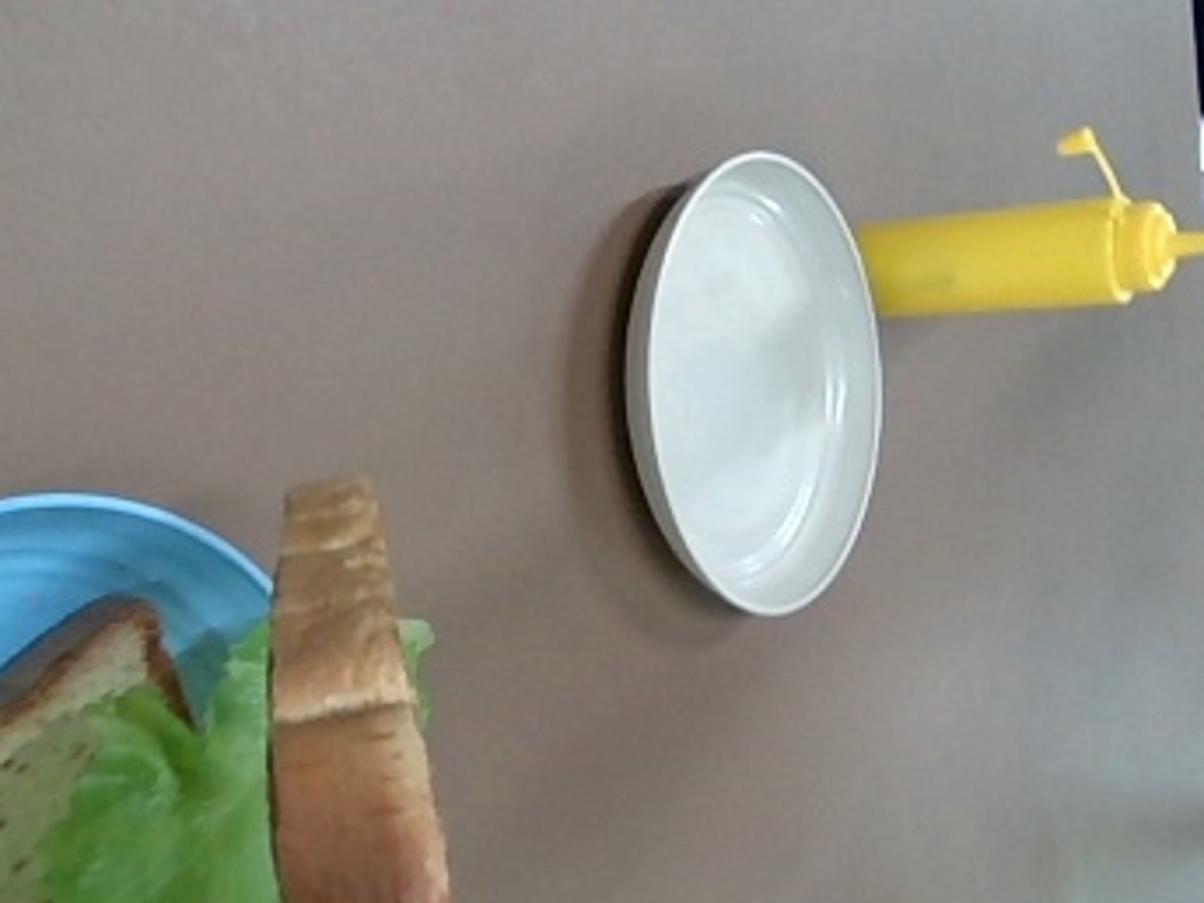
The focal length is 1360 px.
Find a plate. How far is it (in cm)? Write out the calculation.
Location: (757, 383)
Edges: (754, 152), (754, 610)
Size in pixels = 610 - 152 = 458 px
Physical size ≈ 20.0 cm
Depth = focal length × physical size / size in pixels = 1360 × 20.0 / 458 = 59.4 cm
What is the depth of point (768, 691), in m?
0.641
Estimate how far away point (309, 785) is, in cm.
14.6
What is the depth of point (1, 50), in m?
0.349
